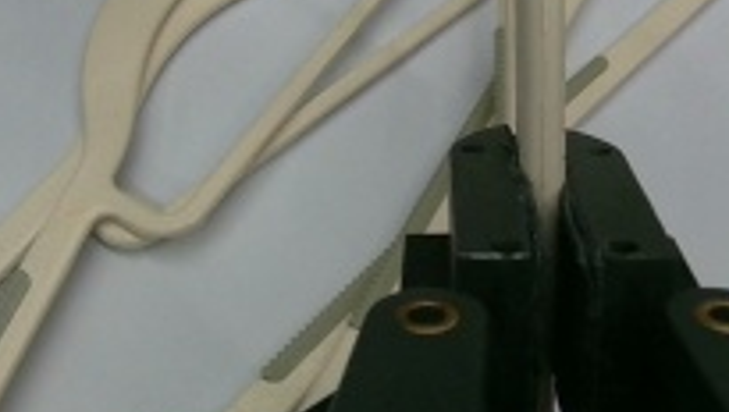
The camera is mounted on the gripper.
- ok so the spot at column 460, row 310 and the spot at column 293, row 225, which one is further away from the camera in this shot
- the spot at column 293, row 225
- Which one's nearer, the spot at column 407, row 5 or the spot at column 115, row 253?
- the spot at column 115, row 253
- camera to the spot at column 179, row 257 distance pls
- 206 millimeters
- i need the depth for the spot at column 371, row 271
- 207 millimeters
